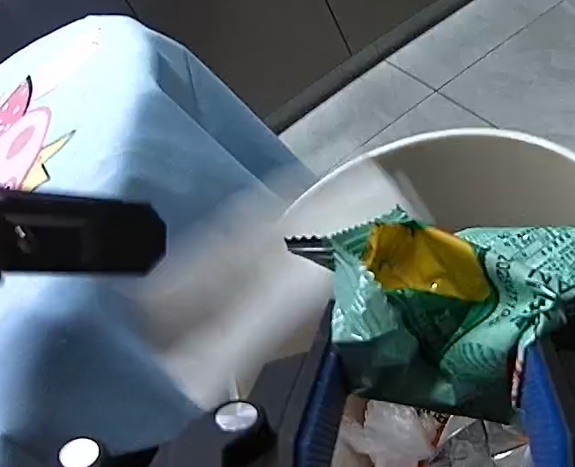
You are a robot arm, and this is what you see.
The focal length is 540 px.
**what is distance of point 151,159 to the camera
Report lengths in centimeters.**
23.2 centimeters.

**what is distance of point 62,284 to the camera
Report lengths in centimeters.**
18.8 centimeters.

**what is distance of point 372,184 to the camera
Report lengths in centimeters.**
28.3 centimeters.

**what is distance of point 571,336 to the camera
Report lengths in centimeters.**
10.5 centimeters.

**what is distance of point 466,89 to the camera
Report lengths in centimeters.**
99.1 centimeters.

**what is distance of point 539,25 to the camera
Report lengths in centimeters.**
100.5 centimeters.

